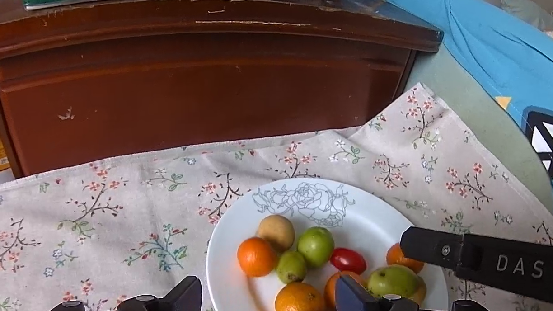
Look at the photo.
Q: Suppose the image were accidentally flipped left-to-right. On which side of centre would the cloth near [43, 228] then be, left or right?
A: right
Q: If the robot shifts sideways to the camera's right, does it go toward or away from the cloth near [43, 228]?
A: away from
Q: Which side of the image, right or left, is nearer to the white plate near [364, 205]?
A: right
